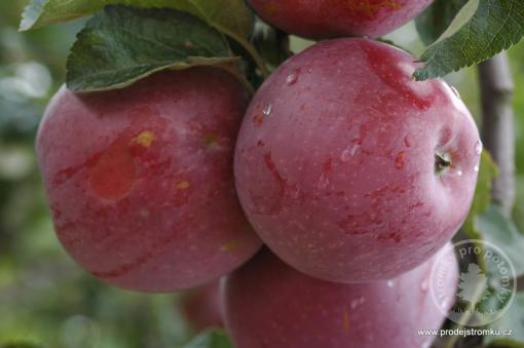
Depth reading at the green leaf at pixel (139, 46)? Use millimetres.
367 mm
Depth reading at the large red apple with water droplets at pixel (357, 162)? Use millimetres.
331 mm
Depth reading at the brown branch at pixel (499, 126)? Use millimetres.
466 mm
